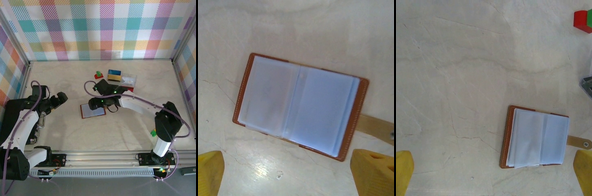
Operator: What is the separation between the fingertips and the card holder at pixel (298, 106) in centimeters? Use a full sentence.
Robot: The gap from the gripper tips to the card holder at pixel (298, 106) is around 11.5 cm.
